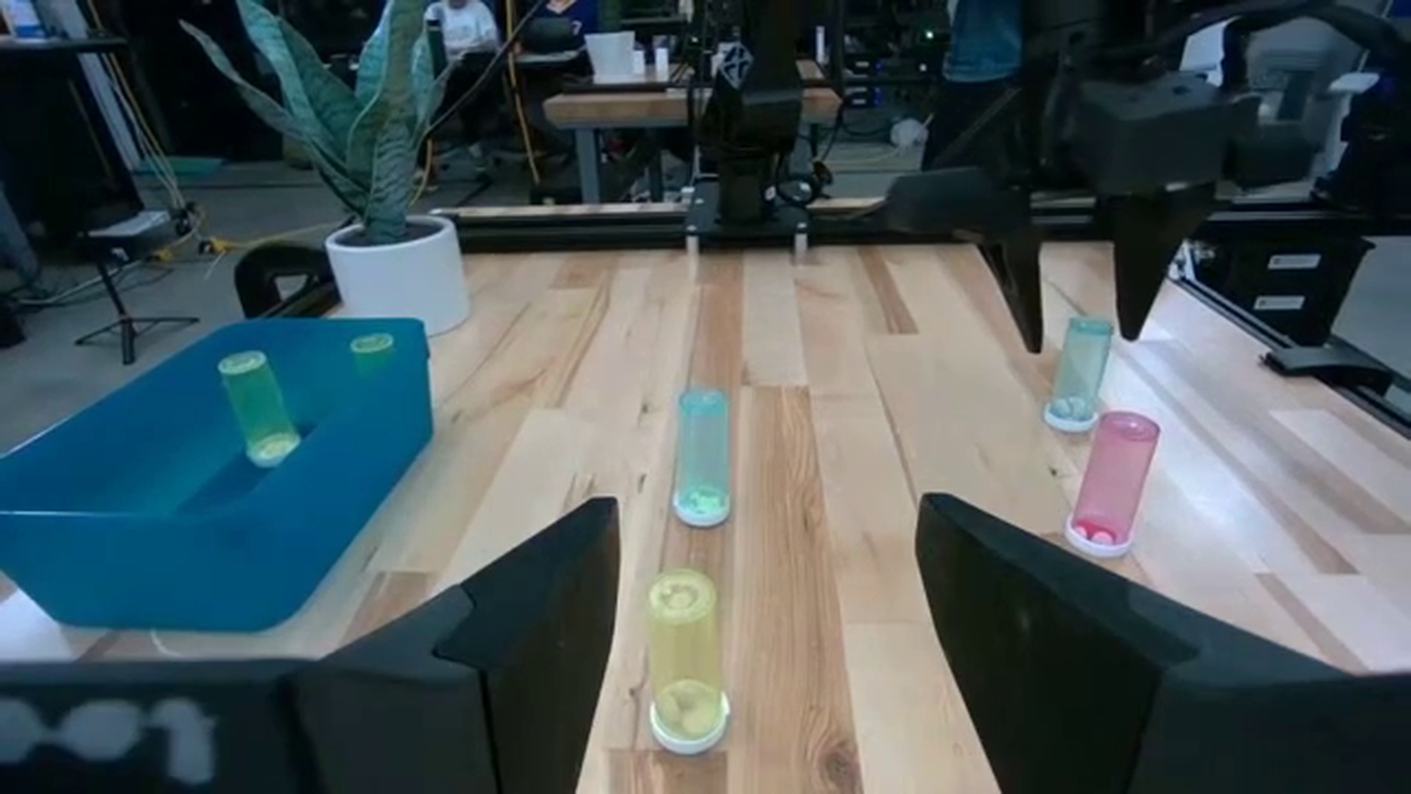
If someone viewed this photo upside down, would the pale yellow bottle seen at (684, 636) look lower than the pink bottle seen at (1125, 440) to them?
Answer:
no
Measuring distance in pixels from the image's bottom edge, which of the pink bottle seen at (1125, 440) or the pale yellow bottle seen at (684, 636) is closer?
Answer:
the pale yellow bottle
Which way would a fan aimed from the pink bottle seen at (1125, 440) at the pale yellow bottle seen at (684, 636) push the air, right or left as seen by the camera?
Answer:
left
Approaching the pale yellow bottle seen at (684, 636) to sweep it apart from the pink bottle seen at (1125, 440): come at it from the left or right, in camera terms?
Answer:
right
